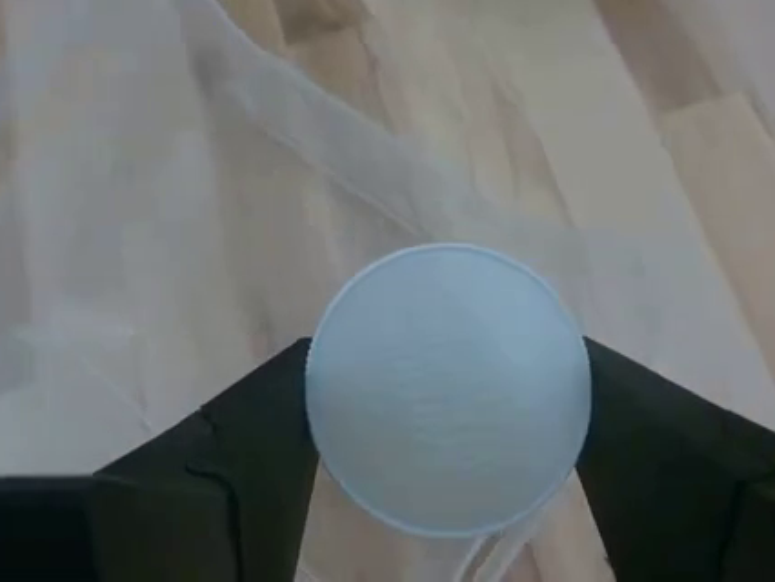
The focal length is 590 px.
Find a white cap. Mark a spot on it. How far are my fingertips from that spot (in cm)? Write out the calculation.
Where the fingertips would meet: at (442, 358), depth: about 10.9 cm
White cap: at (446, 361), depth: about 8.9 cm
Ahead = object depth - fingertip depth = 8.9 - 10.9 = -2.0 cm
Right of the fingertips: about -0.1 cm
Down from the fingertips: about -0.3 cm
Total distance = sqrt(ahead^2 + right^2 + down^2) = sqrt((-2.0)^2 + (-0.1)^2 + (-0.3)^2) = 2.0 cm
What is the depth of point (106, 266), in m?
0.243
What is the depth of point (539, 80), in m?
0.243
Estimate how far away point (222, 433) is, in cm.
6.7
